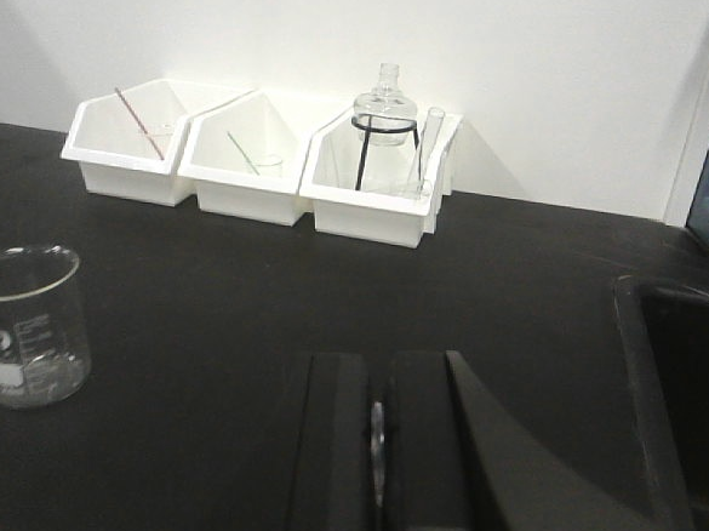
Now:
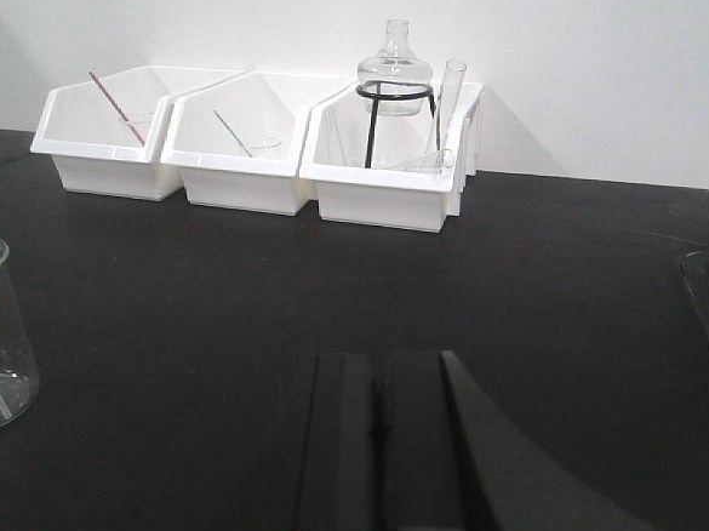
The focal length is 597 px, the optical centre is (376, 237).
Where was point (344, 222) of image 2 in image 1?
[335, 235]
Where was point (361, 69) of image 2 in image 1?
[356, 104]
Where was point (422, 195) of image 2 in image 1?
[403, 217]
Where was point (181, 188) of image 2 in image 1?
[192, 195]
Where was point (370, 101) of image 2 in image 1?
[362, 131]
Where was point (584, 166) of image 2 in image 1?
[546, 192]
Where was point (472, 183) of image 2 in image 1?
[447, 202]
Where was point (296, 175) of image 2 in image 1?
[296, 193]
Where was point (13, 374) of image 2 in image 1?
[70, 356]
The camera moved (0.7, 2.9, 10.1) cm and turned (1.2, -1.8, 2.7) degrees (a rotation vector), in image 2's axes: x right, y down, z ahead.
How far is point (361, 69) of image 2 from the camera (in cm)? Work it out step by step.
Same point in image 1: (356, 104)
Lens distortion: small
Without the rotation = (356, 104) rotated by (-1.2, 1.8, -2.7) degrees = (369, 118)
Shift in y = 118 - 69 = 49 px
Pixels from centre = 118 - 237 = -119 px
Depth = (focal length * move down - pixels from centre * move ahead) / shift = (597 * 2.9 - (-119) * 10.1) / 49 = (1731.3 - (-1201.9)) / 49 = 2933.2 / 49 = 59.9 cm
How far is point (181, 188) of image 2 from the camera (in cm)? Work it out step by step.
Same point in image 1: (192, 195)
Lens distortion: small
Without the rotation = (192, 195) rotated by (-1.2, 1.8, -2.7) degrees = (211, 216)
Shift in x = 211 - 181 = 30 px
Pixels from centre = 211 - 376 = -165 px
Depth = (focal length * move right - pixels from centre * move ahead) / shift = (597 * 0.7 - (-165) * 10.1) / 30 = (417.9 - (-1666.5)) / 30 = 2084.4 / 30 = 69.5 cm
